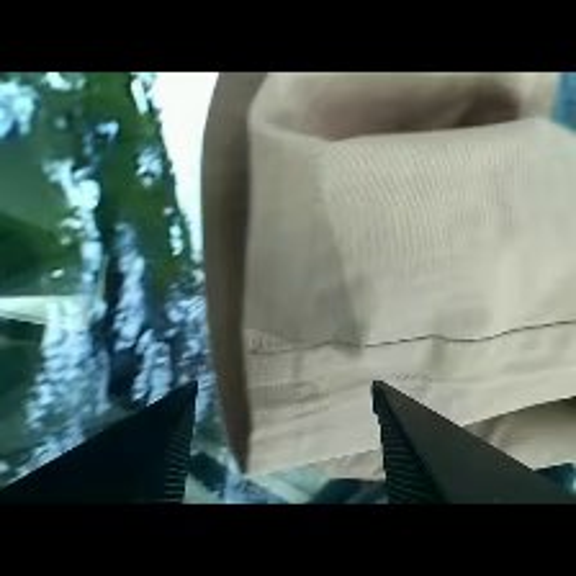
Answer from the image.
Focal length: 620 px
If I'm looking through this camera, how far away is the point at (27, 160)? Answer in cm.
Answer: 13.7 centimeters
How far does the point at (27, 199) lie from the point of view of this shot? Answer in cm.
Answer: 14.0 centimeters
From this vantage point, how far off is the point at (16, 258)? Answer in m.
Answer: 0.143 meters
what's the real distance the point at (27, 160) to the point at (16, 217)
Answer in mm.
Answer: 13 millimeters
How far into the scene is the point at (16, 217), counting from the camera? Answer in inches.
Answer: 5.5 inches
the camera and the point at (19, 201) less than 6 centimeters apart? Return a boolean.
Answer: false
